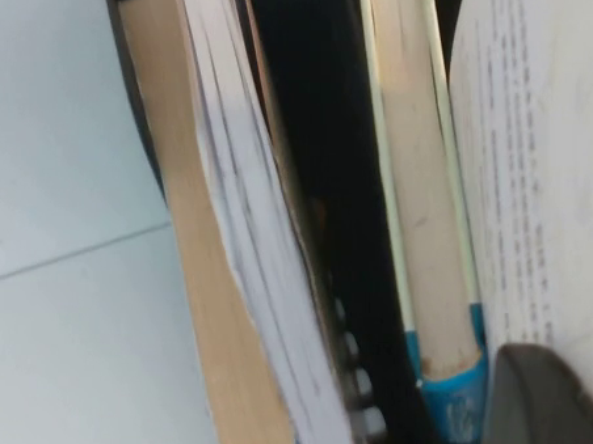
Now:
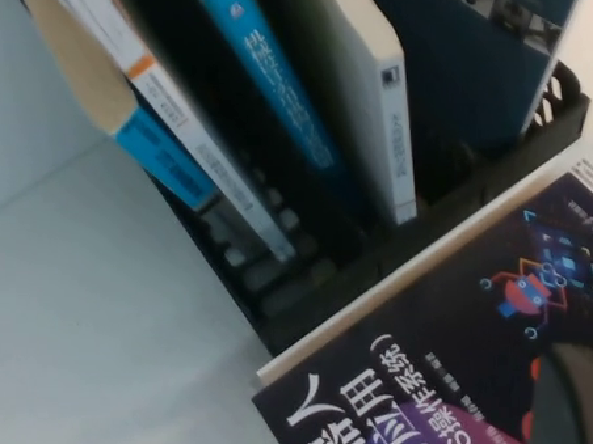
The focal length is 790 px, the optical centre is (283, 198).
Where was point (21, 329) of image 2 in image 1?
[32, 442]
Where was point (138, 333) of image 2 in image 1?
out of view
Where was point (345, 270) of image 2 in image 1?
out of view
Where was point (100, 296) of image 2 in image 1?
[135, 441]
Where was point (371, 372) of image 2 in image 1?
out of view
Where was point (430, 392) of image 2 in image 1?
out of view
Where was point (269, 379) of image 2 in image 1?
out of view
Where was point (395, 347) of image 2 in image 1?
out of view
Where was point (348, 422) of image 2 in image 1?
out of view
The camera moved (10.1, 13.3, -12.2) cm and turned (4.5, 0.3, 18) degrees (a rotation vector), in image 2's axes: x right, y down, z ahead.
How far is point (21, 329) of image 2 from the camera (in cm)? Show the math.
Match in image 1: (32, 442)
Lens distortion: small
Without the rotation = (32, 442) rotated by (-4.5, -0.3, -18) degrees = (120, 581)
Parallax in y = 581 − 329 = 252 px
Pixels from centre = 581 − 198 = 383 px
Depth = (focal length × move down − pixels from centre × move ahead) / parallax = (790 × 13.3 − 383 × (-12.2)) / 252 = (10507 − (-4672.6)) / 252 = 15179.6 / 252 = 60.2 cm
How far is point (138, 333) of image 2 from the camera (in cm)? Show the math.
Match in image 1: out of view, so can't triangulate
Estimated depth ≈ 57.5 cm
